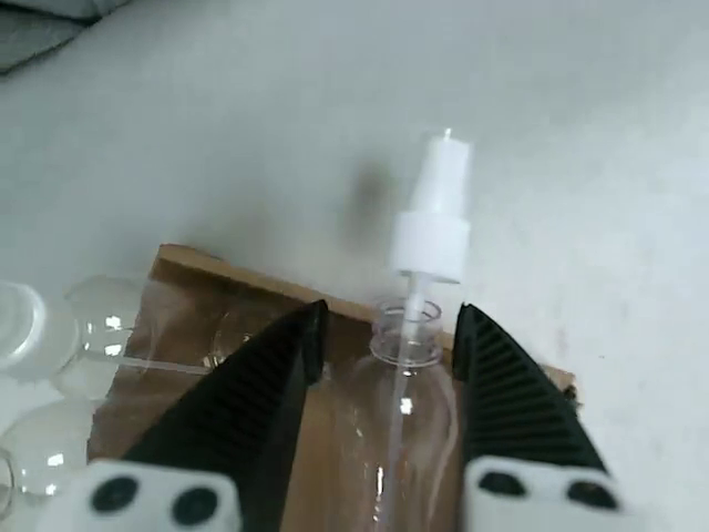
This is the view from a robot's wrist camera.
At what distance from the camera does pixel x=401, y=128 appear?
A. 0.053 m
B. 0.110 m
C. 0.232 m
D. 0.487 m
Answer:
C.
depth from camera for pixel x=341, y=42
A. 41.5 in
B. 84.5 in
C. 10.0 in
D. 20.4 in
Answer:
C.
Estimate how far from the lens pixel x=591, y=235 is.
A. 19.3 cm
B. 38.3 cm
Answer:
A.
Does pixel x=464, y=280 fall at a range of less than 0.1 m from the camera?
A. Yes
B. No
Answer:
B.
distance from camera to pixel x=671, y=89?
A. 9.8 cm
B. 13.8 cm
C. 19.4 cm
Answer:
C.
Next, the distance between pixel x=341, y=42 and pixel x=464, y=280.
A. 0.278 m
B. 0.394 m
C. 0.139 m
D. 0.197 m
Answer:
C.
